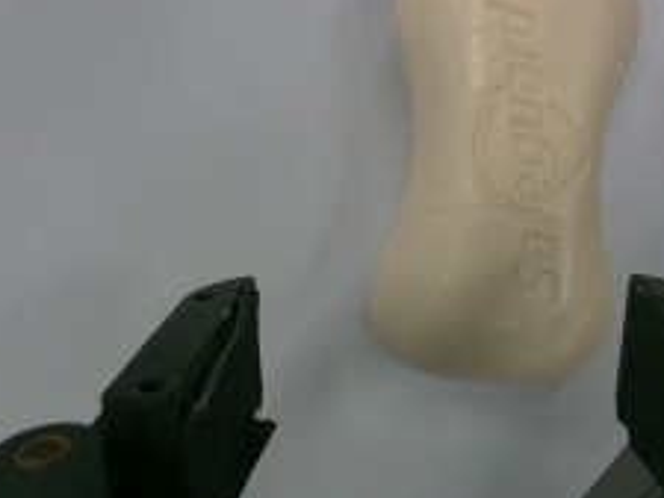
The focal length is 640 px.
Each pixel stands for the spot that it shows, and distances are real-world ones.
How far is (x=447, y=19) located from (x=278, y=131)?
1.94 inches

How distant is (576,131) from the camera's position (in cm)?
12.5

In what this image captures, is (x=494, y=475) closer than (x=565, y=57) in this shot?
No

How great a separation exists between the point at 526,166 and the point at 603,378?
7.1cm

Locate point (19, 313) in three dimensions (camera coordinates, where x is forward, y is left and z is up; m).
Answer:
(0.158, 0.074, -0.016)

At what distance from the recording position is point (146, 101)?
15.5 cm

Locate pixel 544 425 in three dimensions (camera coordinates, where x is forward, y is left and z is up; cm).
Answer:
(16.3, -5.6, -4.7)

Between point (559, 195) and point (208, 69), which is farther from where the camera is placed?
point (208, 69)

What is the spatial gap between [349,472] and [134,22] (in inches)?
4.79

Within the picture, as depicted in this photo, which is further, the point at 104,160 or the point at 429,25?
the point at 104,160

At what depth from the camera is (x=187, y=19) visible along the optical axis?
0.506 ft

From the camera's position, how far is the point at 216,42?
155 mm

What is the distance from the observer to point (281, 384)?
0.531 ft

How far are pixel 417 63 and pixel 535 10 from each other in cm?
2.5

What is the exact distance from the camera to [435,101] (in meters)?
0.128

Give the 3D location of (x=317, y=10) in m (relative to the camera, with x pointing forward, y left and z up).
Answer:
(0.155, 0.003, 0.057)

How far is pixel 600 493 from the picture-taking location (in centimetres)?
16.5

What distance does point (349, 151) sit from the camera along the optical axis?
0.518ft

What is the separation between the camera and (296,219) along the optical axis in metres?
0.158

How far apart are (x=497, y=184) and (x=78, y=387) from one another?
0.363 ft

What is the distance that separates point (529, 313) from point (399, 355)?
28mm
